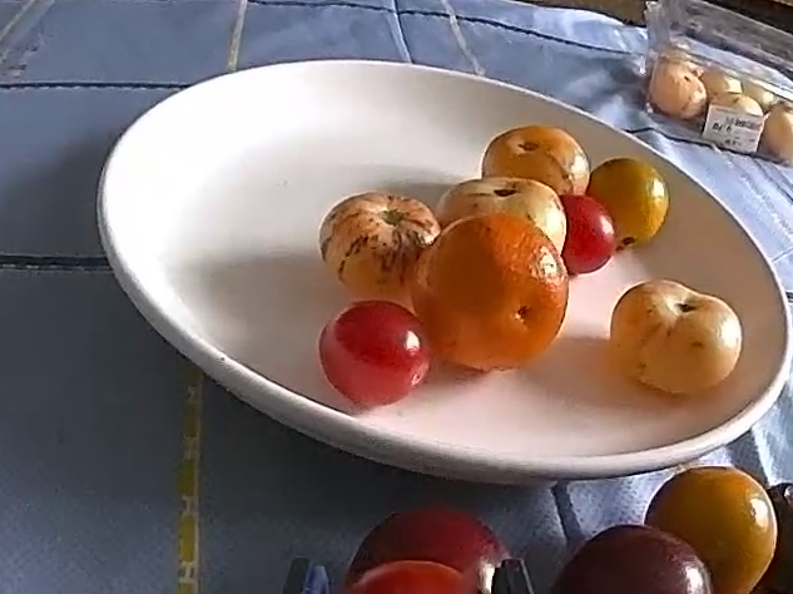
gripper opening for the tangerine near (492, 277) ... 4.6 centimeters
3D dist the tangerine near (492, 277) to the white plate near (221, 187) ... 13.0 centimeters
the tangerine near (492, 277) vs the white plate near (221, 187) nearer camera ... the tangerine
